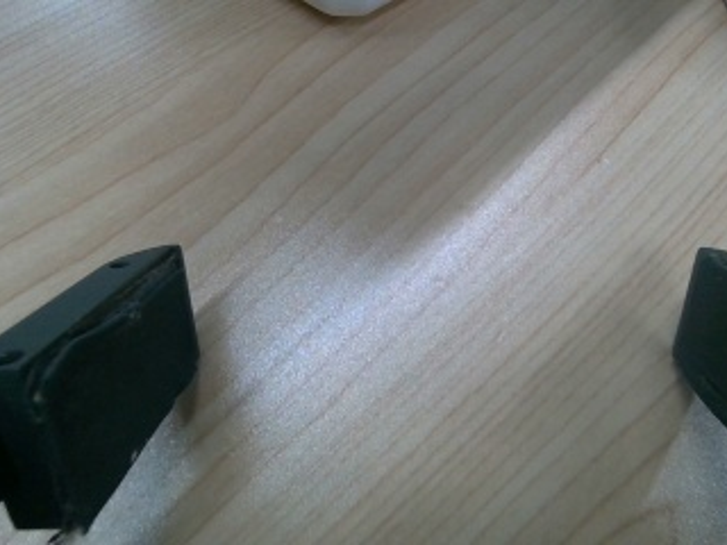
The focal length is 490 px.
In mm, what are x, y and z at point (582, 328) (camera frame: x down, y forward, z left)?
(11, 97, -45)

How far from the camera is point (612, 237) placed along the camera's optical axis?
0.341ft

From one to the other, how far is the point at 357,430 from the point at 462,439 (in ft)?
0.064

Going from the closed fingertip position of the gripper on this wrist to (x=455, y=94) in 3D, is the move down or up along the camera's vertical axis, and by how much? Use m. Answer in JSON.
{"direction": "up", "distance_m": 0.047}

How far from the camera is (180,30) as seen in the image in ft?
0.440

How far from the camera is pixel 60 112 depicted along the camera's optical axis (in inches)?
4.92

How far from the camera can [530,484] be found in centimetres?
8.6

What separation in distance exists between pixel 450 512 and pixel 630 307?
0.054m

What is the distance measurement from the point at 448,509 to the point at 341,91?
97 millimetres

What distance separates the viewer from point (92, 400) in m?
0.065

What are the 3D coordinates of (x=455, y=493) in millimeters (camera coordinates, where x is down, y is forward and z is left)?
(39, 86, -16)

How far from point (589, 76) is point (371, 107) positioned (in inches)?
2.23

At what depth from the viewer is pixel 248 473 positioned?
9.0 cm

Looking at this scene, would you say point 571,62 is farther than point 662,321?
Yes

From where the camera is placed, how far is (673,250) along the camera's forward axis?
102 mm

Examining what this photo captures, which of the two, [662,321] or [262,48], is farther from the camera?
[262,48]

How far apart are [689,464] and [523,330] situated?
0.038m

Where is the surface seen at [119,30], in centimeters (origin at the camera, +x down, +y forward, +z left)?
(-6.4, 13.5, 6.4)

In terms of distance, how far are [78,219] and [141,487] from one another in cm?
5.9

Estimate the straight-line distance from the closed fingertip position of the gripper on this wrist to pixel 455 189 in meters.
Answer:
0.021

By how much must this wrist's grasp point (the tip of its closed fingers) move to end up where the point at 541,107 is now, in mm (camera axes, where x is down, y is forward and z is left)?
(-43, 8, -25)

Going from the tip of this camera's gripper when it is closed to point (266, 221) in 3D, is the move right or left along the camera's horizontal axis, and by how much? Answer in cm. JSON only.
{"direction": "left", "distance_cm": 4.0}

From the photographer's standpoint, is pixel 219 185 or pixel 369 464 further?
pixel 219 185

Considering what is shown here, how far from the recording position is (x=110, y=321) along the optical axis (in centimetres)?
6.8

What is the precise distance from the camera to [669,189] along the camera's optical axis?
0.353 feet
